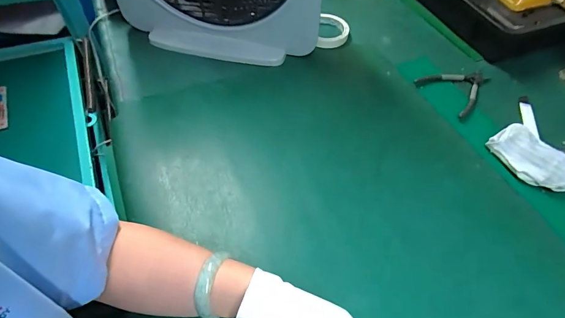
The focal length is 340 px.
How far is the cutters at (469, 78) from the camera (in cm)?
62.0
